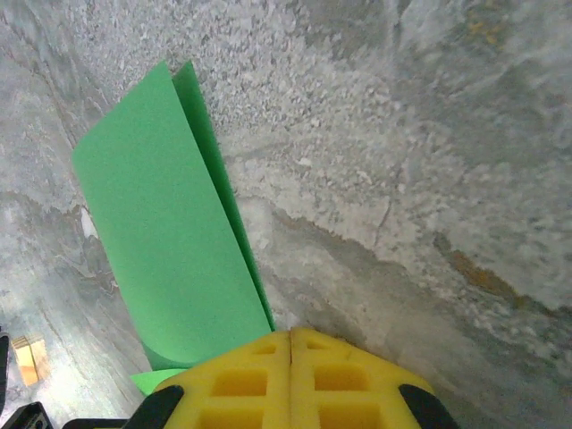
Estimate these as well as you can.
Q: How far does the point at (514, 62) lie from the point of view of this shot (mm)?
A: 50 millimeters.
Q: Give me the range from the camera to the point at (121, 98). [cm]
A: 13.3 centimeters.
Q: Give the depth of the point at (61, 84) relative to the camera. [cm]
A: 17.2 centimeters.
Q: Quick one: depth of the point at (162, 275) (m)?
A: 0.141 meters.
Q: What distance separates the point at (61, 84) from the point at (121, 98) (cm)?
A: 6.6 centimeters.
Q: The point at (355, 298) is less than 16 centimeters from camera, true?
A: Yes.
